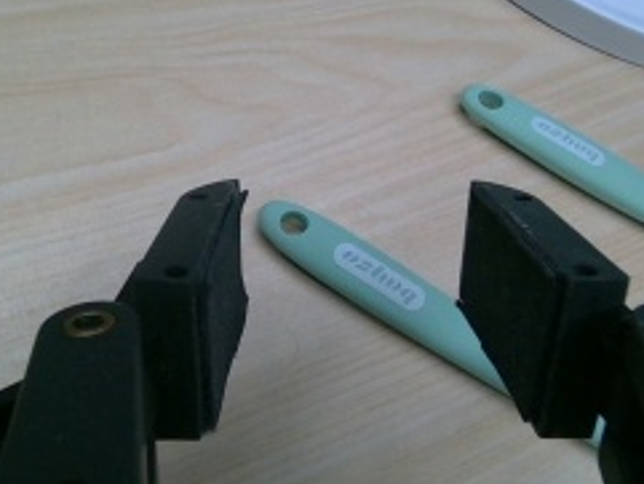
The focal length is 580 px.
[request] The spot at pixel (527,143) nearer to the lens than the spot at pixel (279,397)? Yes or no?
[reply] no
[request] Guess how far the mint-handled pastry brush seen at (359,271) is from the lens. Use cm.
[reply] Estimated at 13.9 cm.
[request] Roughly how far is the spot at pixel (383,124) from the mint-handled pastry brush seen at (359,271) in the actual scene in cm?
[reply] That's roughly 5.5 cm.
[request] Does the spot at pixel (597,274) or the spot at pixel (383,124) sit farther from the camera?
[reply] Farther: the spot at pixel (383,124)
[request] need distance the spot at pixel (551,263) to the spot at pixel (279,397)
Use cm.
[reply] Looks like 7.1 cm.
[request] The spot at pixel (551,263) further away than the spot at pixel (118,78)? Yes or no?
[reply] no
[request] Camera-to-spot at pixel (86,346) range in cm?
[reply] Close to 6.7 cm.
